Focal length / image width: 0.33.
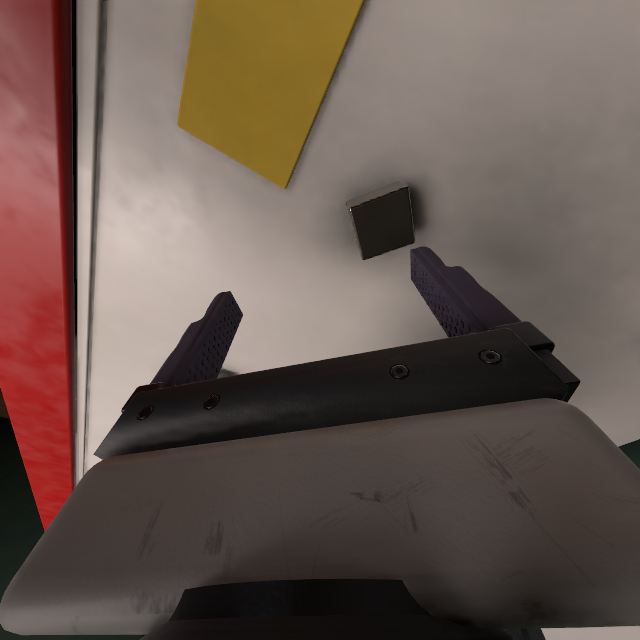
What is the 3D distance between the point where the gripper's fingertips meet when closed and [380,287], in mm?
142

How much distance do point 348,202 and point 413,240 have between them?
6.6cm

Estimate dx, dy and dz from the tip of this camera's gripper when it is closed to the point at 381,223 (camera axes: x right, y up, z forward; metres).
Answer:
(0.053, 0.060, 0.053)

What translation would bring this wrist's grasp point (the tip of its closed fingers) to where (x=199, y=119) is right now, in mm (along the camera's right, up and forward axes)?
(-89, 127, 28)

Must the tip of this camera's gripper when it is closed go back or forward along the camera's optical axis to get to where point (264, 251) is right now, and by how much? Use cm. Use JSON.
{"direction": "forward", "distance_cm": 9.6}

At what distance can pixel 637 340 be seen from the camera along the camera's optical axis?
0.330 metres

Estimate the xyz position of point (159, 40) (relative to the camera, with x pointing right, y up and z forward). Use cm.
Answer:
(-10.6, 18.4, 15.9)

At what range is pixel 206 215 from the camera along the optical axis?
0.225 meters

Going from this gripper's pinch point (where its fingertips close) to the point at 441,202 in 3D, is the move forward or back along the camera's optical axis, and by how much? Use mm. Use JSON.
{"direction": "forward", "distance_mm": 70}

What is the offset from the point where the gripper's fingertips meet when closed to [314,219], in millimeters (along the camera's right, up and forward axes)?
(-5, 73, 77)

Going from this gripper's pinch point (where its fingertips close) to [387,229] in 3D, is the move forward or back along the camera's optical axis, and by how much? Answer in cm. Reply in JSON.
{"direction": "forward", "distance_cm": 5.6}

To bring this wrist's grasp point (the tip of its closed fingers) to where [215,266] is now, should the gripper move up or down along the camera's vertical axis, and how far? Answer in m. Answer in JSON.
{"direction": "up", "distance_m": 0.035}

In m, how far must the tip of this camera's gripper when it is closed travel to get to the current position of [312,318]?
0.151

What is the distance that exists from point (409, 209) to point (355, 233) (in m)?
0.047

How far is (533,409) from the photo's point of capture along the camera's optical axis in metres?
0.045

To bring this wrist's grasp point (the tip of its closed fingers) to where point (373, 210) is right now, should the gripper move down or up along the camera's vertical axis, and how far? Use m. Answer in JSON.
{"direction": "up", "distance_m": 0.068}

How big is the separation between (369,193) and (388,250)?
0.168 ft

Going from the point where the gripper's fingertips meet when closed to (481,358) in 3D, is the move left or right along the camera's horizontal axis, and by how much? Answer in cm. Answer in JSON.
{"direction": "right", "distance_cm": 3.8}

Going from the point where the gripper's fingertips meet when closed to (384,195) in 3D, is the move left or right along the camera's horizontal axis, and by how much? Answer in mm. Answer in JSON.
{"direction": "right", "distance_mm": 52}

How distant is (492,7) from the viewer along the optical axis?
0.152 metres
